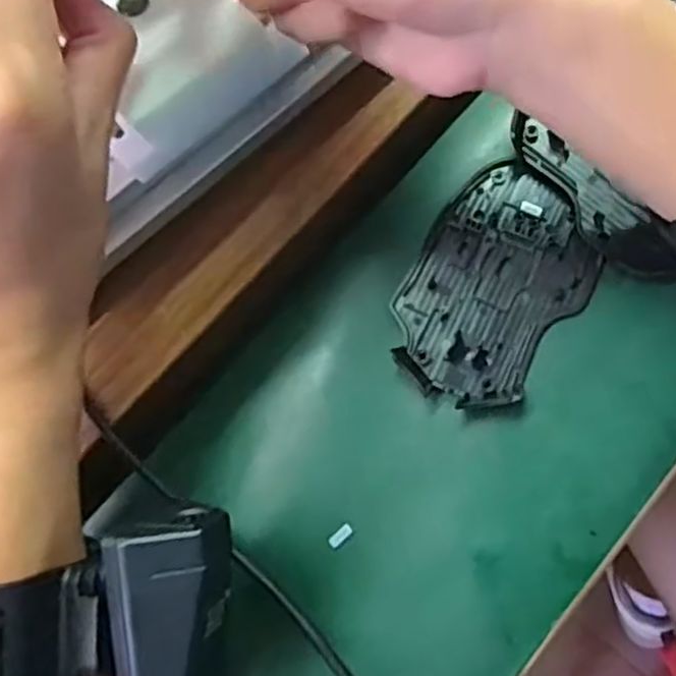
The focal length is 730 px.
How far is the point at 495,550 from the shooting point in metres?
0.30

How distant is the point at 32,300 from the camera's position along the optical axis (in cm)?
24.3

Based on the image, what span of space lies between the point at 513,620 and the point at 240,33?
0.809ft

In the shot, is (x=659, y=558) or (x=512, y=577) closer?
(x=512, y=577)

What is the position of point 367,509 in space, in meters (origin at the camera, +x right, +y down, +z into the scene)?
(0.016, 0.070, 0.312)

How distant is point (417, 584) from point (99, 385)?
0.493 feet

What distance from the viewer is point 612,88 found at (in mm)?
220

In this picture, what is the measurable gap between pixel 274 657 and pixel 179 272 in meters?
0.16

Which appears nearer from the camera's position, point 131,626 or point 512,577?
point 131,626

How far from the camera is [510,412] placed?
0.31 m

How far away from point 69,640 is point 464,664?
0.14 meters

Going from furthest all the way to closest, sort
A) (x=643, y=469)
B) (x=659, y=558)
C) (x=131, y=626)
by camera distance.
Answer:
(x=659, y=558), (x=643, y=469), (x=131, y=626)

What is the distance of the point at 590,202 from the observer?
308 mm

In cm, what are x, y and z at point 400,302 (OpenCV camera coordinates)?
(3.0, -1.6, 32.1)

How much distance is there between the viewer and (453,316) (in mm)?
316

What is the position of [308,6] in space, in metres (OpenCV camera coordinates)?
(-0.007, -0.109, 0.241)

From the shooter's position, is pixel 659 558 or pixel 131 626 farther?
pixel 659 558

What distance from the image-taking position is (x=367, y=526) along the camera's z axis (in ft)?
1.02

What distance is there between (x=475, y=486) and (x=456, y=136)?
16.4 centimetres

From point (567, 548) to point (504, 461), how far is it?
0.141 feet

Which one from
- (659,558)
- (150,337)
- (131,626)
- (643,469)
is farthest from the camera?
(659,558)

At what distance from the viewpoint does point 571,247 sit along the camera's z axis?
31.1 centimetres

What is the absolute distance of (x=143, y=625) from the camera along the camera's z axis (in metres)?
0.25
